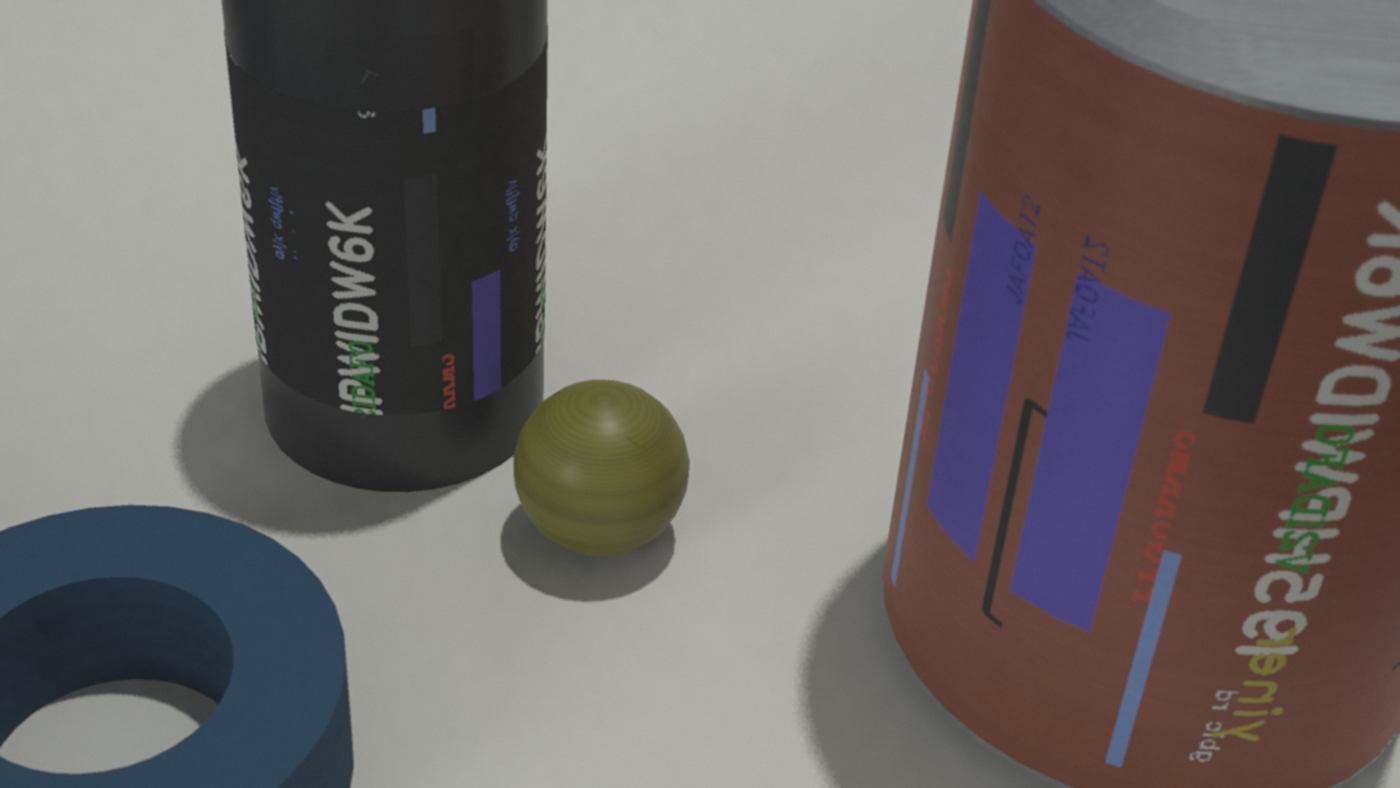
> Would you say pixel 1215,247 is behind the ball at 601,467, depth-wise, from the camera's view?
No.
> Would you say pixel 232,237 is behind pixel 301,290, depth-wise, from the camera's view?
Yes.
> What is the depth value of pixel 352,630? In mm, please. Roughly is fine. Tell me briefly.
Depth: 278 millimeters.
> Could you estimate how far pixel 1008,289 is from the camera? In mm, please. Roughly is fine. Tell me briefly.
About 226 millimeters from the camera.
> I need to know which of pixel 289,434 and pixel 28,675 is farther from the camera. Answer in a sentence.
The farther one is pixel 289,434.
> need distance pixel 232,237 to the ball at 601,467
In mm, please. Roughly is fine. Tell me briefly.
About 105 millimeters.
